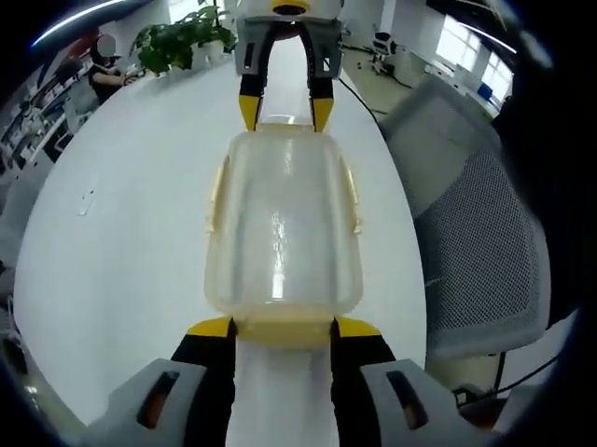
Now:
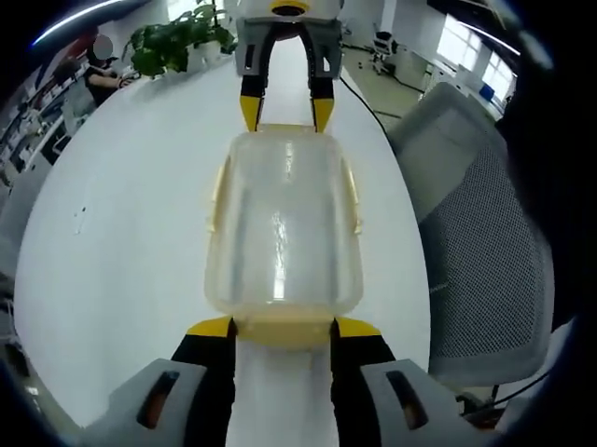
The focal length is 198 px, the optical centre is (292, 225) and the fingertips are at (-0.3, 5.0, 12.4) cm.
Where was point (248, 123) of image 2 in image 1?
[247, 122]
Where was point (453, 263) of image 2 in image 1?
[449, 257]
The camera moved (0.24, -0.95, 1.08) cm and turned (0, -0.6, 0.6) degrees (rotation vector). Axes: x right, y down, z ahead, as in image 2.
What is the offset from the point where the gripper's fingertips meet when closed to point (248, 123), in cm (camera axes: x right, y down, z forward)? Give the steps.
Same point in image 1: (247, 122)
Lens distortion: too large to triangulate
Depth ≈ 18.4 cm
Right of the camera ≈ -4.6 cm
Down from the camera ≈ -10.7 cm
From the fingertips = (right, down, depth) − fingertips = (-4.6, -10.7, 18.4) − (-0.3, 5.0, 12.4) = (-4.3, -15.7, 6.0) cm
If I closed now, would that point be between the fingertips? no
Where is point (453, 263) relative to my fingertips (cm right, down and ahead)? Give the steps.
Same point in image 1: (449, 257)
Lens distortion: too large to triangulate
Depth ≈ 20.0 cm
Right of the camera ≈ 22.2 cm
Down from the camera ≈ 5.2 cm
From the fingertips = (right, down, depth) − fingertips = (22.2, 5.2, 20.0) − (-0.3, 5.0, 12.4) = (22.5, 0.2, 7.6) cm
If I closed now, would that point be between the fingertips? no
